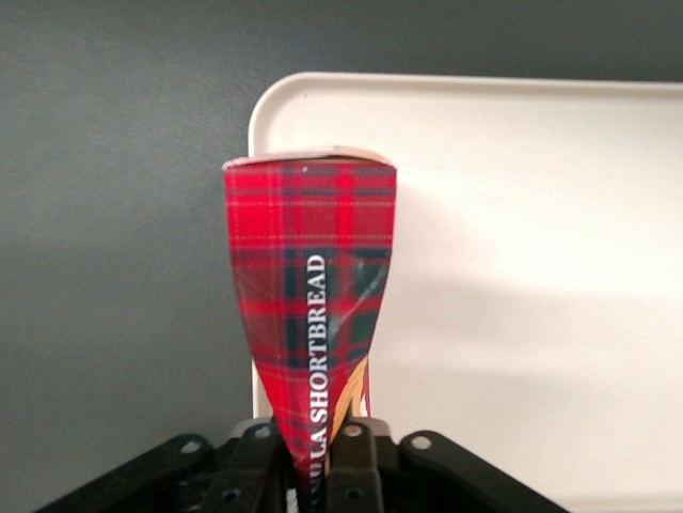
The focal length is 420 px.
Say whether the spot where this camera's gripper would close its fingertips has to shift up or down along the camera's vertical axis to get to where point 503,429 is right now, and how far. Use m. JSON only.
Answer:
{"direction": "down", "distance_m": 0.058}

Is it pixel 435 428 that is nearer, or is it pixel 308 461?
pixel 308 461

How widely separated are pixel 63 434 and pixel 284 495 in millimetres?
216

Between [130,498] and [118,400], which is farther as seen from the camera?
[118,400]

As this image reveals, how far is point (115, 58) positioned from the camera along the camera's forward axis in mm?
235

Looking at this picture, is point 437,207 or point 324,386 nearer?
point 324,386

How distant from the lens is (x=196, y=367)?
257 mm

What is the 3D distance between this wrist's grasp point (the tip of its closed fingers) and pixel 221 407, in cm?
12.4

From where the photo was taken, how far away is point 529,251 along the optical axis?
26.1 centimetres

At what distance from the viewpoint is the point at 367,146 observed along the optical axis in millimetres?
248

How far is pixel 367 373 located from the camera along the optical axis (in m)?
0.259

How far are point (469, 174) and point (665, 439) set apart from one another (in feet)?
0.744

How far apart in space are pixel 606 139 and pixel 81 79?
31.6cm

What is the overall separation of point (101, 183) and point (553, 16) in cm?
28.7

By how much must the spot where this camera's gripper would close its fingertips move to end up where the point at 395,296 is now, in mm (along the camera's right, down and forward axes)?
(44, -31, 95)

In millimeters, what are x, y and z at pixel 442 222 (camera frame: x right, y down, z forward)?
(60, -24, 255)

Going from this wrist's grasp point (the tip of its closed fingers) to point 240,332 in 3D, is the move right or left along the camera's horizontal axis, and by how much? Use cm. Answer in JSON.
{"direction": "left", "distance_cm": 5.2}

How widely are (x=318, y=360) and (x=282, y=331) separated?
0.47 inches

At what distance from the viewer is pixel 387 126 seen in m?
0.247

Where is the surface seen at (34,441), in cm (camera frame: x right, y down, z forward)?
(-19.2, 11.1, 25.5)

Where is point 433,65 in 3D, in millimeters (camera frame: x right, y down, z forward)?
(53, -117, 247)

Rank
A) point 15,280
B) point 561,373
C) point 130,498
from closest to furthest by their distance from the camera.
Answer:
point 130,498
point 15,280
point 561,373

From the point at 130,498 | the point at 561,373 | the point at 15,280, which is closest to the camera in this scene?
the point at 130,498

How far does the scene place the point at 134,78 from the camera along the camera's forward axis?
23.7cm

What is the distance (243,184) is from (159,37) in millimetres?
191

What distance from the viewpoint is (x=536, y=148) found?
25.4 cm

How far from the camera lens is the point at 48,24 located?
0.757 ft
